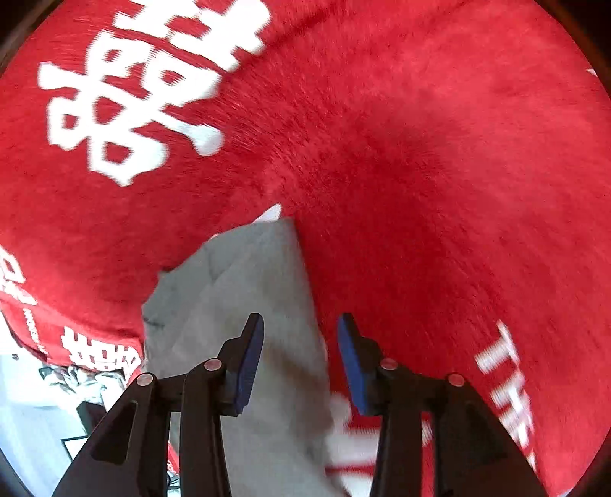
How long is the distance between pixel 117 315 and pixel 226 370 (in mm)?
416

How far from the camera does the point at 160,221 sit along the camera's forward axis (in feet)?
0.747

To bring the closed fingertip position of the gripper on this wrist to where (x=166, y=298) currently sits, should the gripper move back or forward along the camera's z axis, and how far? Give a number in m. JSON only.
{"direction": "forward", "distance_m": 0.139}

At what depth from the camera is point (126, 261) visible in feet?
0.833

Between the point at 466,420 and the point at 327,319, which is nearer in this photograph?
the point at 466,420

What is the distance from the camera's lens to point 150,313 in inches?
11.49

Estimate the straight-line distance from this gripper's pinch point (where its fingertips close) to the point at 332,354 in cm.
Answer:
3.3

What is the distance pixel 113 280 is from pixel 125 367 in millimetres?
724

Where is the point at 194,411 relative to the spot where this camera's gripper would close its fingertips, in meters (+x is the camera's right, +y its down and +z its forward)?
(-0.034, 0.010, -0.073)

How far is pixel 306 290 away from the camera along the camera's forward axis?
15.4 cm

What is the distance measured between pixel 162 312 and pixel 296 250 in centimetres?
23.2

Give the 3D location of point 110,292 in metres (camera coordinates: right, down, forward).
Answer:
(-0.308, 0.052, 0.286)

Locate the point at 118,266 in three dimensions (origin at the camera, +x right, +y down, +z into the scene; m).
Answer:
(-0.252, 0.009, 0.254)

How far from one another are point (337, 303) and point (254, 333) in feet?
0.193

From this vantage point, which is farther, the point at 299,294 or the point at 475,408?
the point at 299,294

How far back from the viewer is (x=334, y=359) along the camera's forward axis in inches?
5.51

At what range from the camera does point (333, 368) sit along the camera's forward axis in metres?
0.139

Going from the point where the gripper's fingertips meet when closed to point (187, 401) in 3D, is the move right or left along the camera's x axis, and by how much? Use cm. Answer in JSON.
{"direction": "left", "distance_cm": 3.7}

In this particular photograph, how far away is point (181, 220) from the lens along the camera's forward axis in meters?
0.235

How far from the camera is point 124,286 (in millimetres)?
287

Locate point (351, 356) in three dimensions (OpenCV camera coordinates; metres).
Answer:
(0.022, 0.041, 0.093)

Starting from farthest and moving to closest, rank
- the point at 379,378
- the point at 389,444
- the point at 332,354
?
the point at 332,354, the point at 379,378, the point at 389,444

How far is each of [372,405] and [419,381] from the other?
0.074 feet

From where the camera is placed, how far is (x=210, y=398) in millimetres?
63

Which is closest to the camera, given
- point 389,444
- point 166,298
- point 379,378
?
point 389,444

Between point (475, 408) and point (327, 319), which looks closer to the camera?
point (475, 408)

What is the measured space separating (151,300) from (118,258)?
0.258 ft
